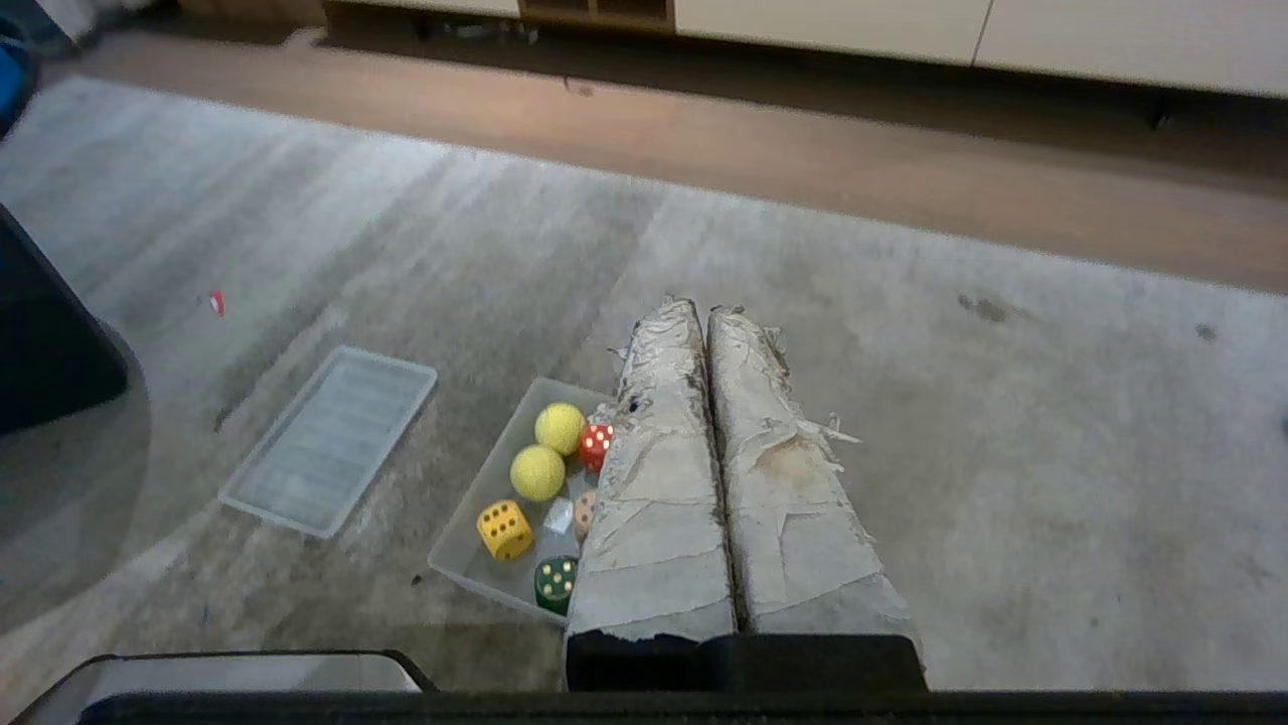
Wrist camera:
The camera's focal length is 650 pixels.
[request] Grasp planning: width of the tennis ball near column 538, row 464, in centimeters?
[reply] 7 cm
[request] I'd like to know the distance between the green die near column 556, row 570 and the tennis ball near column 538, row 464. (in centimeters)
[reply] 13 cm
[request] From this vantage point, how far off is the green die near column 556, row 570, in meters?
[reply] 0.70 m
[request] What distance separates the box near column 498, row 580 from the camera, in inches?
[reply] 30 in
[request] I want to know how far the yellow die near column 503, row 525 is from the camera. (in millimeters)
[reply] 739 mm
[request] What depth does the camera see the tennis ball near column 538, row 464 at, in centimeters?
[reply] 78 cm
